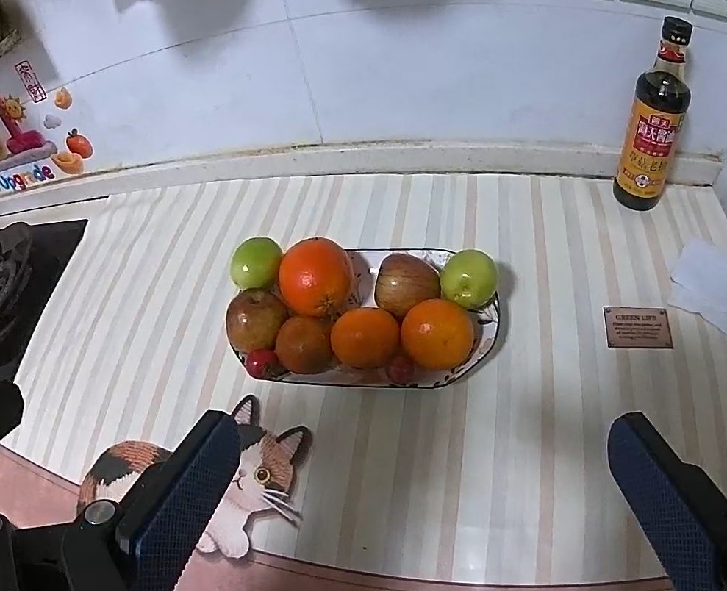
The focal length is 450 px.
[request] Is point <447, 103> or is point <470, 293> the farther one from the camera?
[reply] Point <447, 103>.
[request] If you measured from the camera, would point <40, 187> or point <70, 407> be closer?
[reply] Pretty sure it's point <70, 407>.
[request] Depth of point <321, 253> from the viewer, in mm?
[reply] 428 mm from the camera.
[request] Is it point <643, 474> or point <535, 9> that's farther from the camera?
[reply] Point <535, 9> is the farther one.
[request] How far apart are point <643, 474> and point <470, 293> in real space, point to point, in mm?
[reply] 311 mm or so.
[request] Measure point <321, 253> to point <447, 103>, straight line. Report lengths in mm.
[reply] I'd say 239 mm.
